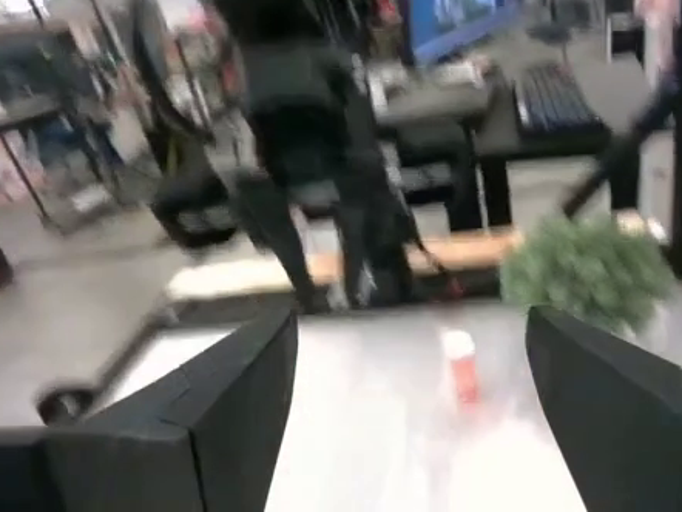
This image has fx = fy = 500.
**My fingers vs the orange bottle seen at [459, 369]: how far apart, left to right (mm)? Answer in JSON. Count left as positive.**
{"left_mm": -76}

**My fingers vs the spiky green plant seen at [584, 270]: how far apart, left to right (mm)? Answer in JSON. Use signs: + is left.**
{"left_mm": -178}

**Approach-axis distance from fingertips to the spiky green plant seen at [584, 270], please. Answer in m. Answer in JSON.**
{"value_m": 0.306}

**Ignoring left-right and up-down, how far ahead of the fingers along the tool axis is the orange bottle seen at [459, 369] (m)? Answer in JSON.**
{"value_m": 0.314}

